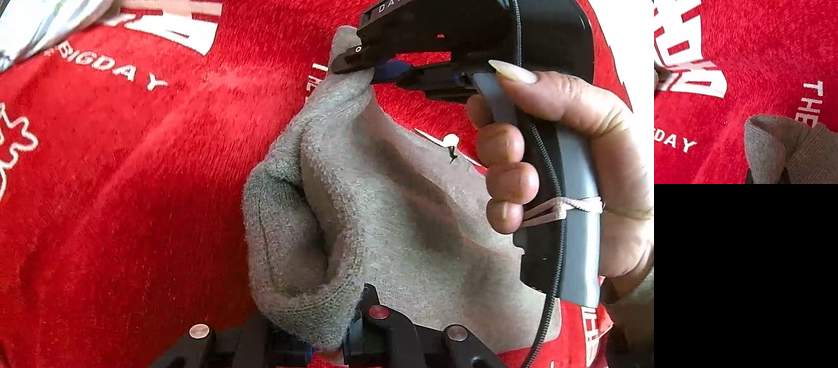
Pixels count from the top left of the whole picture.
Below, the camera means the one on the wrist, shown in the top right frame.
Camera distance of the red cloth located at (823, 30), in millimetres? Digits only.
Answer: 151
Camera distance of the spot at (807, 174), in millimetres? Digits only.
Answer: 128
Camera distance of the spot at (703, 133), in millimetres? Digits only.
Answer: 294
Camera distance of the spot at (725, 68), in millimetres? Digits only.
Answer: 319
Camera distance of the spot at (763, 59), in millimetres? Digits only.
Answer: 231
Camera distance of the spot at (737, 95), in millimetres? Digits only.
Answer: 333
